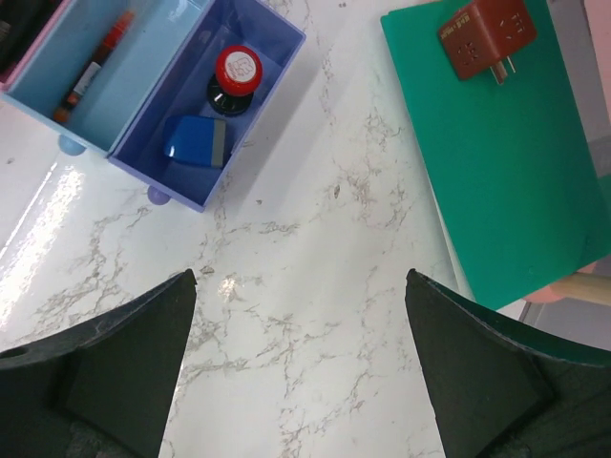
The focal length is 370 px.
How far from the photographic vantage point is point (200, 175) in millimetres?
347

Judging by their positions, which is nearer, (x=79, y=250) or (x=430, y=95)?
(x=79, y=250)

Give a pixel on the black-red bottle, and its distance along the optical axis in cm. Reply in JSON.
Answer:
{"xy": [236, 75], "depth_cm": 29.3}

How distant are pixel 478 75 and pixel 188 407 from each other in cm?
44.2

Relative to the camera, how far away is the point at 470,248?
37.8 centimetres

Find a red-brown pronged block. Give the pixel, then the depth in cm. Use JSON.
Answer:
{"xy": [486, 36], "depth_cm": 32.7}

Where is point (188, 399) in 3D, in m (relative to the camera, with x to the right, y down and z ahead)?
(-0.109, 0.161, 0.352)

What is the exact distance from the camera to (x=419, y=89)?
1.212 ft

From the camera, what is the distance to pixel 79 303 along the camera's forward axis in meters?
0.33

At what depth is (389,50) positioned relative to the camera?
36.0 cm

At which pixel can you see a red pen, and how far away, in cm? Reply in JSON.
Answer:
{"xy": [91, 70], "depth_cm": 31.4}

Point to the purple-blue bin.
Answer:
(250, 118)

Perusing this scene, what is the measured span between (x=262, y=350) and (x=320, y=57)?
0.986ft

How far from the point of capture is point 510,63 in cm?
37.1

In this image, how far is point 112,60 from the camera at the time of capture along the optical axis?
0.33 metres

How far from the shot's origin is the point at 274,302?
14.60 inches

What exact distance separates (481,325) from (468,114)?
0.35 metres

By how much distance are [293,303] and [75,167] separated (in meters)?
0.23

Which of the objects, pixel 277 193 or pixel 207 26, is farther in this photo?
pixel 277 193

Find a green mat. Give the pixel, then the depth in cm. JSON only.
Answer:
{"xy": [496, 143], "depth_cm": 38.9}

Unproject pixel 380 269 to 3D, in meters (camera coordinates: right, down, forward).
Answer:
(0.082, 0.043, 0.400)

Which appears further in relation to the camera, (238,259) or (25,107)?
(238,259)

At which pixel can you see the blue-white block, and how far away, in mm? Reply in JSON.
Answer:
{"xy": [196, 143], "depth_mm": 321}
